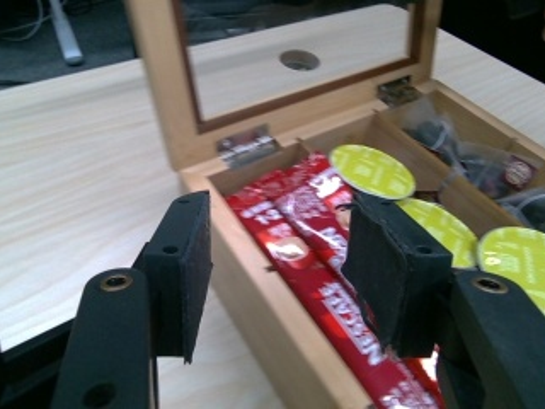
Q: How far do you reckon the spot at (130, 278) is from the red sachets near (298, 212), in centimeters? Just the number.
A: 13.4
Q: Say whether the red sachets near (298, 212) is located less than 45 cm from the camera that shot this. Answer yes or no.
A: Yes.
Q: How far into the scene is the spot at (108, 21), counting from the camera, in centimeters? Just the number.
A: 177.3
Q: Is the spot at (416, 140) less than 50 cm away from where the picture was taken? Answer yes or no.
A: Yes.
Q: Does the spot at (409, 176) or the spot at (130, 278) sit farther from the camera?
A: spot at (409, 176)
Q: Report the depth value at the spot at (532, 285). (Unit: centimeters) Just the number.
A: 18.1
